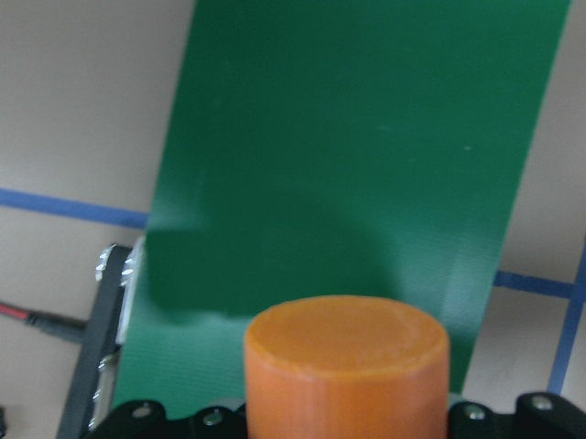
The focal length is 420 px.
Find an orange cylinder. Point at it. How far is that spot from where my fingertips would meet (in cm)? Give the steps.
Where the fingertips would meet: at (328, 373), depth ≈ 16.0 cm
Orange cylinder: at (341, 366), depth ≈ 10.1 cm
Forward = object depth - fingertip depth = 10.1 - 16.0 = -5.9 cm
Right of the fingertips ≈ -0.2 cm
Down from the fingertips ≈ -2.3 cm
Straight-line distance = √(forward² + right² + down²) = √((-5.9)² + (-0.2)² + (-2.3)²) = 6.3 cm
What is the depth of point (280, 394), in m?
0.102
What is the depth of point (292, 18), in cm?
17.4
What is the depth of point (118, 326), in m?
0.207
